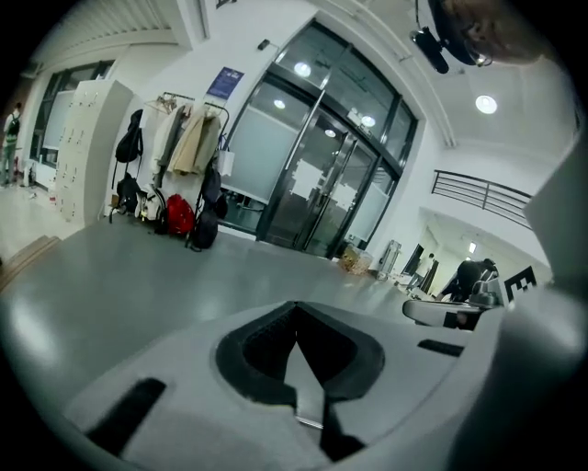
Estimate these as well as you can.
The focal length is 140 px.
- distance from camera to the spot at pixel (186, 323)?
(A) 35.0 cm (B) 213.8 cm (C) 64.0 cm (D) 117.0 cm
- C
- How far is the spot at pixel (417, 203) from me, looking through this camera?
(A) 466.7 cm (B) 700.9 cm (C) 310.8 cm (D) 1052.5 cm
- C
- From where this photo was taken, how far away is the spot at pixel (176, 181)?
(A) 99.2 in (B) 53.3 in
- B
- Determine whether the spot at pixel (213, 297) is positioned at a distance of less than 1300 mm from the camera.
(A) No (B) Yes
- B
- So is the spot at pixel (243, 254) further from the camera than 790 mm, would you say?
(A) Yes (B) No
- A
